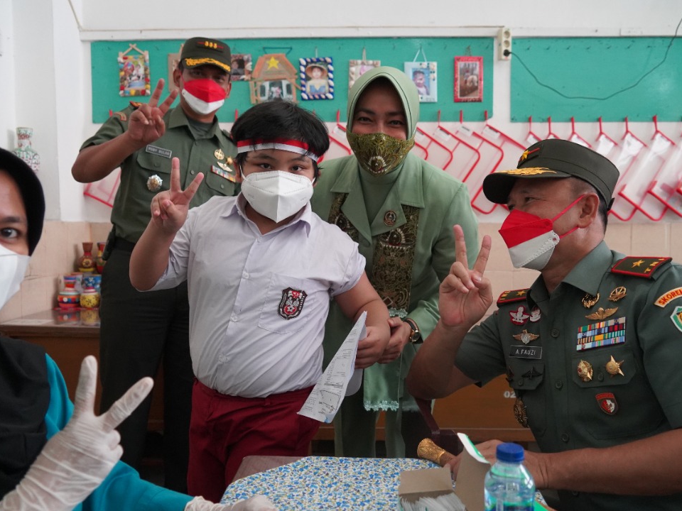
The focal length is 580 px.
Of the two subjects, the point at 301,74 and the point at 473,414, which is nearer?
the point at 473,414

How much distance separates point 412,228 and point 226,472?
1010 mm

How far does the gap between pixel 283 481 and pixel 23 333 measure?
2.49 m

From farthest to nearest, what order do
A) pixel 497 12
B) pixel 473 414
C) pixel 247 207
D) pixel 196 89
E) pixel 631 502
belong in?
pixel 497 12
pixel 473 414
pixel 196 89
pixel 247 207
pixel 631 502

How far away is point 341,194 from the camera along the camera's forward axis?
2.13 m

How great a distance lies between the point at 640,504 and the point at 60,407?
1262mm

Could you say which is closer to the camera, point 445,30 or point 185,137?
point 185,137

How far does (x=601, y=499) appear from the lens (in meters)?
1.32

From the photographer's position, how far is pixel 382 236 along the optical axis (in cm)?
208

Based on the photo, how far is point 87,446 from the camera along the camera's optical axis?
83 centimetres

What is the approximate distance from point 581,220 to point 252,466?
1.04 metres

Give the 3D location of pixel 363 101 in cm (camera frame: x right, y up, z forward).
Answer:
(8, 55, 206)

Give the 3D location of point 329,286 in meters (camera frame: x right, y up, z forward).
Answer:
(-0.04, -0.09, 1.74)

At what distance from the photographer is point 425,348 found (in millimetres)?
1740

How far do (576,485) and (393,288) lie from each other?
97cm

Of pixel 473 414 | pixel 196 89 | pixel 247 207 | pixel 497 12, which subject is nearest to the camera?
pixel 247 207

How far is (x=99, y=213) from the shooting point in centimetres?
392

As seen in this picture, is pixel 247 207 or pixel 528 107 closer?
pixel 247 207

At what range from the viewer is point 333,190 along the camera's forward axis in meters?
2.14

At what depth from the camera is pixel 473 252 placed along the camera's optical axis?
2.06m

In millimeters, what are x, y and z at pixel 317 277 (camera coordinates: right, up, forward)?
(-69, -63, 1675)

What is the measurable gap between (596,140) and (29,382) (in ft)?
12.0

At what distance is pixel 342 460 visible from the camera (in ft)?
4.51
